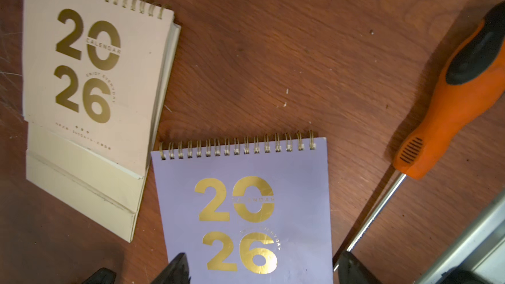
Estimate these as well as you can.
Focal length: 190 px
> Say the depth of the orange screwdriver located at [464, 89]. In centimetres, please.
Roughly 10.1 centimeters
> Before approaching the orange screwdriver located at [464, 89], how far must I move horizontally and vertically to be lined up in centimetres?
Right: 10.3 centimeters, up: 7.1 centimeters
